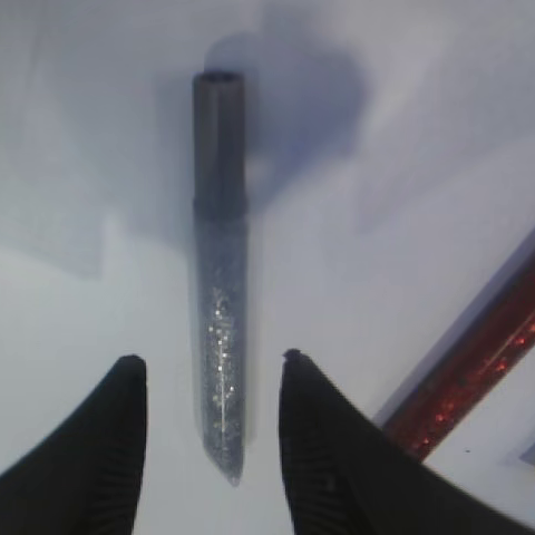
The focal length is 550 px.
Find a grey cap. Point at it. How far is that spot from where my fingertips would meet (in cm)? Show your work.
Where the fingertips would meet: pixel (215, 393), depth ≈ 12.0 cm
Grey cap: pixel (220, 145), depth ≈ 13.1 cm
Ahead = object depth - fingertip depth = 13.1 - 12.0 = 1.1 cm
Right of the fingertips ≈ 0.1 cm
Down from the fingertips ≈ -5.7 cm
Straight-line distance = √(ahead² + right² + down²) = √(1.1² + 0.1² + (-5.7)²) = 5.8 cm
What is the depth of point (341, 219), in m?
0.15
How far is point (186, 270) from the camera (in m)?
0.16
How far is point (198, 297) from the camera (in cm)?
16.1
